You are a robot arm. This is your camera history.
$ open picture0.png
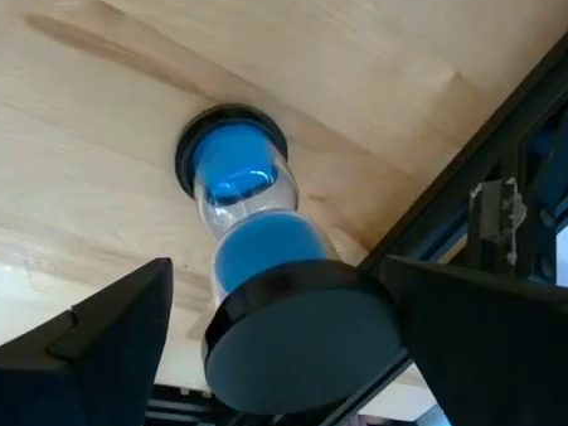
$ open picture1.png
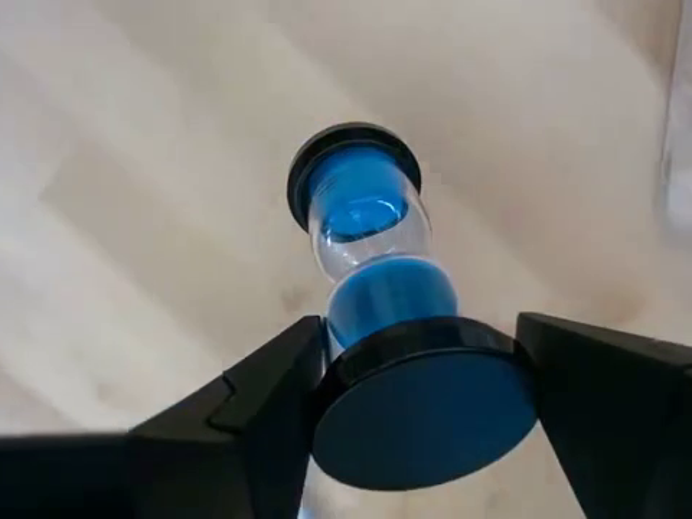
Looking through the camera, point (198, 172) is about 22.2 cm away.
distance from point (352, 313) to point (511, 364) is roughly 3.3 cm
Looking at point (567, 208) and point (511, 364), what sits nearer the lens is point (511, 364).
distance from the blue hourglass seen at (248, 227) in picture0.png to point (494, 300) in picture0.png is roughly 5.4 cm
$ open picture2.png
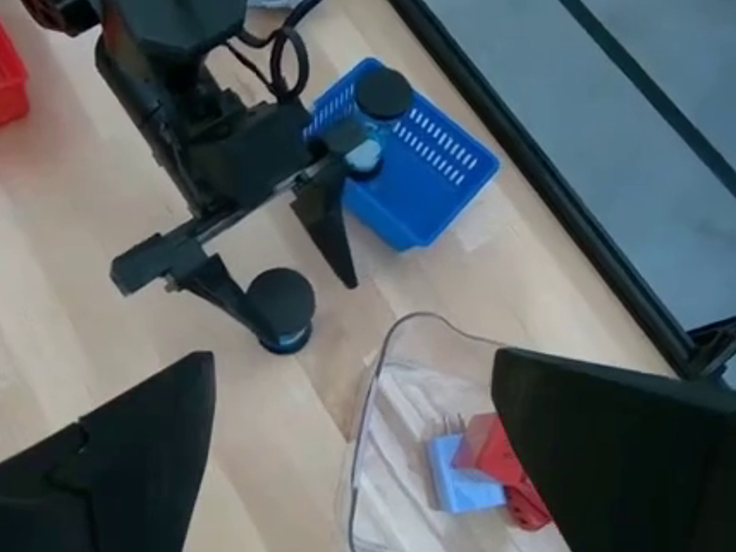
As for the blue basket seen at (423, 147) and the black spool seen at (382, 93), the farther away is the blue basket.
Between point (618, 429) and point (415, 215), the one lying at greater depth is point (415, 215).
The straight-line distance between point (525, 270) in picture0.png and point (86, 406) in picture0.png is 15.9 cm.
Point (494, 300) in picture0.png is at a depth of 7.4 cm.
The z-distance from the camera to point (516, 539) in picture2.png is 45.0 cm.
